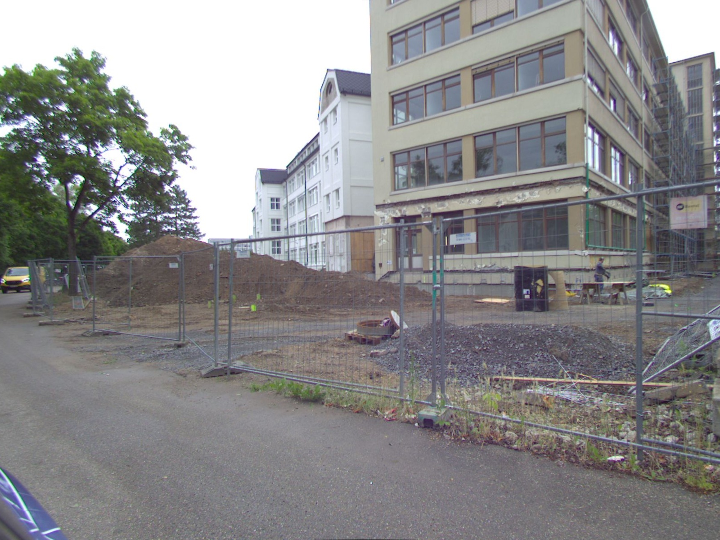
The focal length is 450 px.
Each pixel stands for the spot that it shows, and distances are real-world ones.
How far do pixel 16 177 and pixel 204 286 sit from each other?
11.4m

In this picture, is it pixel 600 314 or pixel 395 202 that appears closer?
pixel 600 314

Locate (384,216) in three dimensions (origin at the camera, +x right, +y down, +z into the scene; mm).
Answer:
(1672, -3488, 29866)

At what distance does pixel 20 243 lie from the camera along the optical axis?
4966cm

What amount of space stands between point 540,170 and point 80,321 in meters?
21.3

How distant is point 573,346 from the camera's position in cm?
650

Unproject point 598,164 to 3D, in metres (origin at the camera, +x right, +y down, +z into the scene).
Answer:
(13.75, -5.92, 25.50)

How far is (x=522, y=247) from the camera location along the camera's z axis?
24.1 meters

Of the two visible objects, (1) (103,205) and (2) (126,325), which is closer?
(2) (126,325)

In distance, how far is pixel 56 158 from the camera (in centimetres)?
2041

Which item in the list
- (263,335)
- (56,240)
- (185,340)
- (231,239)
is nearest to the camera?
(231,239)

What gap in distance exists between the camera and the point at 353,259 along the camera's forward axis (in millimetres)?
42119

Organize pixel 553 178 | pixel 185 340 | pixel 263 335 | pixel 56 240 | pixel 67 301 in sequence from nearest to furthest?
pixel 185 340 → pixel 263 335 → pixel 67 301 → pixel 553 178 → pixel 56 240

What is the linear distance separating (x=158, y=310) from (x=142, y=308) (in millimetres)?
1594

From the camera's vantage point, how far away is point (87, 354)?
905 centimetres

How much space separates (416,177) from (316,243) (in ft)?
103

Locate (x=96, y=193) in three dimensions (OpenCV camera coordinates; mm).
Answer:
(-13464, -3792, 23288)

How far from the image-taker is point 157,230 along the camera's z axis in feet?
251

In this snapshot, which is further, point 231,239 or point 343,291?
point 343,291

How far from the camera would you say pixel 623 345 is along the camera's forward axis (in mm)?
7248

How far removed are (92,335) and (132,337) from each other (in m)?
0.95

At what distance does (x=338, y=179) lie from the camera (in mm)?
42605

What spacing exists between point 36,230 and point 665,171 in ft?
248
